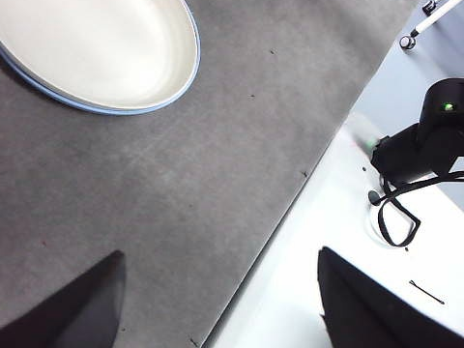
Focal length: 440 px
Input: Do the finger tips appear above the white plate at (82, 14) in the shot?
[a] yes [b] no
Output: [b]
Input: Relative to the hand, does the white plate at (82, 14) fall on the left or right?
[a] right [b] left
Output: [b]
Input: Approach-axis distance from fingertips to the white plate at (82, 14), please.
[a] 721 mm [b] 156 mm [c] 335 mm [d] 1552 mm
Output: [c]
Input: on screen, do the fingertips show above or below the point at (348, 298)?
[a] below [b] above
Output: [b]
